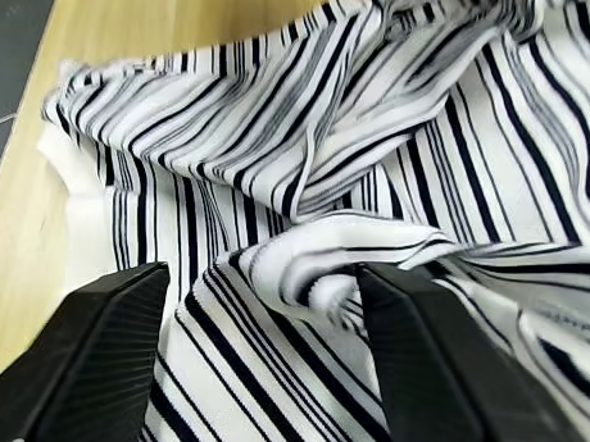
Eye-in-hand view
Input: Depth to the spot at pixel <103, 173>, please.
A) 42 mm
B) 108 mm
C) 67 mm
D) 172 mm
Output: D
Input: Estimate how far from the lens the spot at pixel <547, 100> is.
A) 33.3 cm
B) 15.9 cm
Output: B
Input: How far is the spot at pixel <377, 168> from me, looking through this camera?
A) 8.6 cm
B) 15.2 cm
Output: B
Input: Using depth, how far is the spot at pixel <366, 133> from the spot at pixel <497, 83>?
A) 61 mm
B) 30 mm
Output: A
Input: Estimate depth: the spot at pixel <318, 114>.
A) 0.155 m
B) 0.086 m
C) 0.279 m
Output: A
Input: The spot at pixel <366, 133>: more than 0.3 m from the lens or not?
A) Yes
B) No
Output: B
